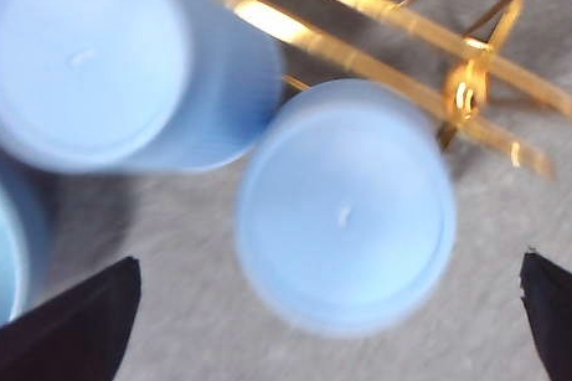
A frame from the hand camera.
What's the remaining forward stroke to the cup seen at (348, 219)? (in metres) approx. 0.02 m
